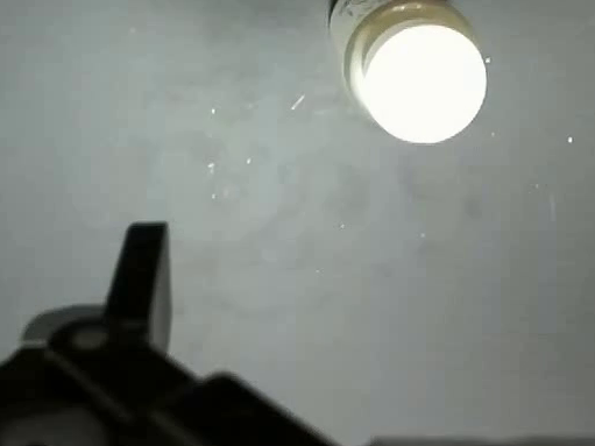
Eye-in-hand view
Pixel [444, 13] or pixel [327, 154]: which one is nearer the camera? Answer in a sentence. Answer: Measured from the camera, the closer of pixel [444, 13] and pixel [327, 154] is pixel [444, 13].
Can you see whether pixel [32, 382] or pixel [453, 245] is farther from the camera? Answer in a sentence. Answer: From the camera's viewpoint, the farther of pixel [32, 382] and pixel [453, 245] is pixel [453, 245].
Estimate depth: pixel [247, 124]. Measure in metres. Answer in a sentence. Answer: The image puts pixel [247, 124] at a depth of 0.403 m.
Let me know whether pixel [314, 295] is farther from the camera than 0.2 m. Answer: yes
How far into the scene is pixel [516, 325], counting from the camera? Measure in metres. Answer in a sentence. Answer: Pixel [516, 325] has a depth from the camera of 0.453 m.
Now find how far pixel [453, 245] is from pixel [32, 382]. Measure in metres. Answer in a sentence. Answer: A straight line from pixel [32, 382] to pixel [453, 245] would be 0.341 m long.
